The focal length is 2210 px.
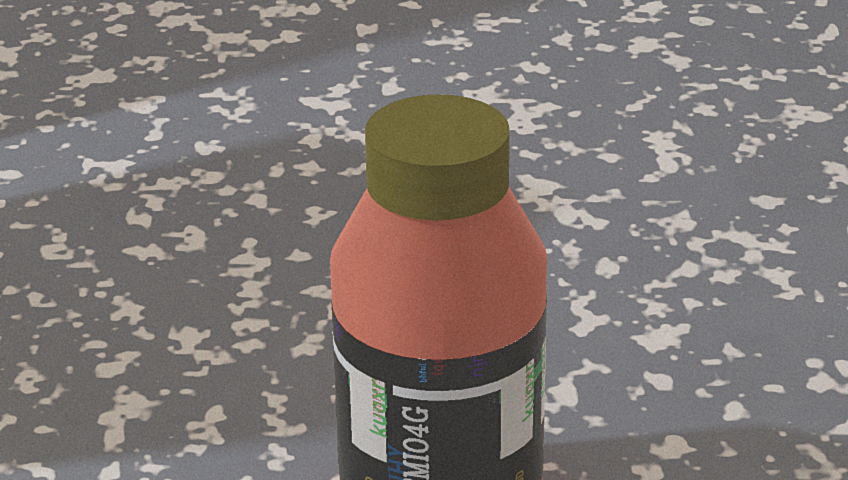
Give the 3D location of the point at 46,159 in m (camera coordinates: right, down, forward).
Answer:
(-0.112, -0.024, 0.656)

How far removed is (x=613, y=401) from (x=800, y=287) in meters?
0.074

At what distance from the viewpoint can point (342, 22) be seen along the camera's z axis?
72.9cm

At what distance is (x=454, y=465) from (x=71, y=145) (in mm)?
231

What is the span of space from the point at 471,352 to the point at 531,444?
0.036 metres

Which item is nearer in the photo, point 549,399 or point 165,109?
point 549,399

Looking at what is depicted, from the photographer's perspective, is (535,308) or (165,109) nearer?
(535,308)

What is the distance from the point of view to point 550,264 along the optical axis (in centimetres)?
60.4

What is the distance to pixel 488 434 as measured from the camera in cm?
47.5

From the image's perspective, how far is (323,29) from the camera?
725 mm

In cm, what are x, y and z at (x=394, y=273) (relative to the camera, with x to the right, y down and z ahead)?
(-0.6, 0.7, 45.7)

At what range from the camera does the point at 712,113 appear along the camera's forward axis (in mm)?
674

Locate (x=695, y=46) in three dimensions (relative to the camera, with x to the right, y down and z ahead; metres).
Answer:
(0.087, -0.062, 0.712)

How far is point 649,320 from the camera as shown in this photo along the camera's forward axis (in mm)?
581

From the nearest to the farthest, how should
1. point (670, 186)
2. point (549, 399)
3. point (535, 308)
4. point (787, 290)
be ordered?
1. point (535, 308)
2. point (549, 399)
3. point (787, 290)
4. point (670, 186)

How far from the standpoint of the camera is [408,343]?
1.510ft

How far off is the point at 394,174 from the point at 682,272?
169 millimetres

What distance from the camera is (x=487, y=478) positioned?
0.481 meters

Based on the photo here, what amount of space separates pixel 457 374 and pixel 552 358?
10.7 cm

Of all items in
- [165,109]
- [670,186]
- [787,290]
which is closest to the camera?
[787,290]

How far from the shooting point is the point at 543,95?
685mm
